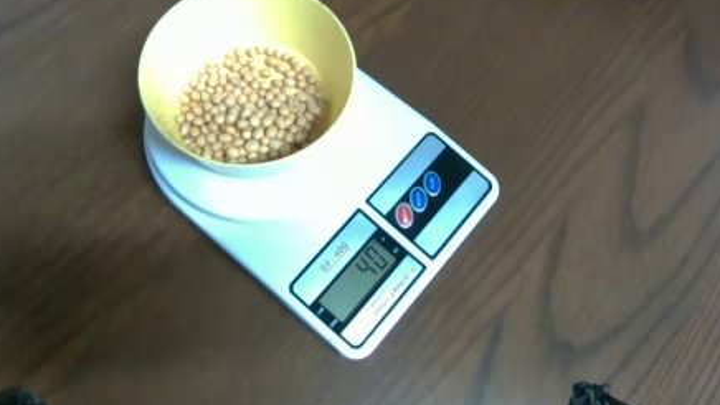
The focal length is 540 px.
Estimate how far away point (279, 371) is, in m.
0.322
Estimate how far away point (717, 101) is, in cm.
39.0
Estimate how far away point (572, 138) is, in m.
0.378
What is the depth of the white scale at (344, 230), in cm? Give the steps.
True size ≈ 15.0 cm
Opposite edges: (237, 260), (383, 89)
Size in pixels = sqrt((383 - 237)^2 + (260 - 89)^2) = 225 px
Distance = focal length * true size / size in pixels = 540 * 15.0 / 225 = 36.0 cm
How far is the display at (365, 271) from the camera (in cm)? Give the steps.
True size ≈ 5.3 cm
Opposite edges: (330, 313), (386, 247)
Size in pixels = sqrt((386 - 330)^2 + (313 - 247)^2) = 87 px
Distance = focal length * true size / size in pixels = 540 * 5.3 / 87 = 32.9 cm
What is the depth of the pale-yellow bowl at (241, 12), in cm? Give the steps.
True size ≈ 11.3 cm
Opposite edges: (158, 21), (330, 123)
Size in pixels = sqrt((330 - 158)^2 + (123 - 21)^2) = 200 px
Distance = focal length * true size / size in pixels = 540 * 11.3 / 200 = 30.5 cm
